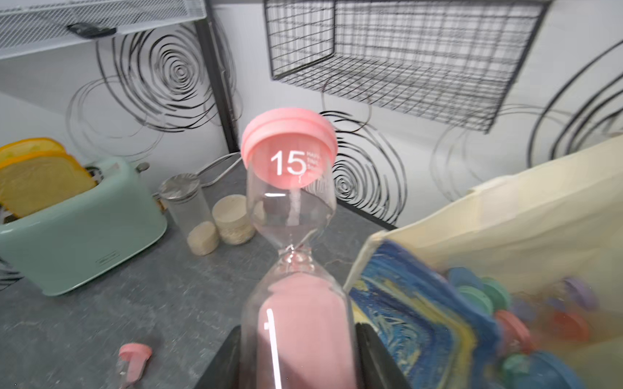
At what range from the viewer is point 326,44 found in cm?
43.6

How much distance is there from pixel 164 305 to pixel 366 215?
17.85 inches

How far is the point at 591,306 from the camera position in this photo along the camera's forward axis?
1.152ft

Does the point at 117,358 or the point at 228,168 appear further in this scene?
the point at 228,168

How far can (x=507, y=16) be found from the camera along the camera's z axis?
0.29m

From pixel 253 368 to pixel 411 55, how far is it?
1.434 feet

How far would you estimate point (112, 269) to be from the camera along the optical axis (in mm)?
483

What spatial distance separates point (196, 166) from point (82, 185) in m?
0.38

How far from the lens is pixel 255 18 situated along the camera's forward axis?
0.56 metres

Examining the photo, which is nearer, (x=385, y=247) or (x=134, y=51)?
(x=385, y=247)

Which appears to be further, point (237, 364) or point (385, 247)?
point (385, 247)

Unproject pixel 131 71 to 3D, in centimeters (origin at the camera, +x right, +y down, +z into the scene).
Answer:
(-42.3, -26.9, 56.0)

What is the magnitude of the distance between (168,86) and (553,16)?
73.9 cm

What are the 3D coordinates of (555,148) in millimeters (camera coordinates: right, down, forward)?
(330, -58, 347)

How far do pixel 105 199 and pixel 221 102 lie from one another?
443 mm

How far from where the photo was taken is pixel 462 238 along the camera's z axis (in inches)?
7.39

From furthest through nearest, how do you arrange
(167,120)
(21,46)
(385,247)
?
(167,120), (21,46), (385,247)

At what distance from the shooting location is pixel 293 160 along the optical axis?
0.09 m

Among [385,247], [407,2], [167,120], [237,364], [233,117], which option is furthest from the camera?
[233,117]

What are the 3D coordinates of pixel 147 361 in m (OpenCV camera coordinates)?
(-0.253, 0.240, 0.362)

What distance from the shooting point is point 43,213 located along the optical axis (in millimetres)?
368

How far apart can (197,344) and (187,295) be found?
0.295 feet

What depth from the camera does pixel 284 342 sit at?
64mm
